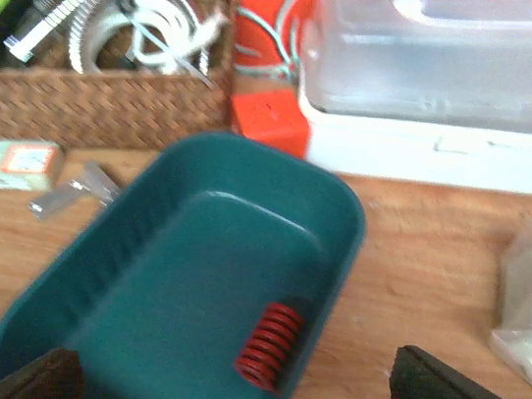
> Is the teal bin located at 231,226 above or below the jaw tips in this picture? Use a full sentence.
The teal bin located at 231,226 appears above the jaw tips in the picture.
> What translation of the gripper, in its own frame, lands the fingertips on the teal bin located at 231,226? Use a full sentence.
The hand-frame displacement from the fingertips to the teal bin located at 231,226 is 0.7 cm left, 7.2 cm down and 23.0 cm forward.
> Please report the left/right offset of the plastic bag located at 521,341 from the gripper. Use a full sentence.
The left-right offset of the plastic bag with respect to the end effector is 19.5 cm right.
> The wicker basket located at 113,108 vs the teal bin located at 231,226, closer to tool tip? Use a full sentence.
Of the two candidates, the wicker basket and the teal bin located at 231,226, the one nearest the TCP is the teal bin.
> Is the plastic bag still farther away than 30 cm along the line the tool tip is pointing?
no
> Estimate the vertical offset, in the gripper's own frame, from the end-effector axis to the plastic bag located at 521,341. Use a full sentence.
The gripper's vertical error to the plastic bag located at 521,341, expressed in its own frame, is 11.0 cm down.
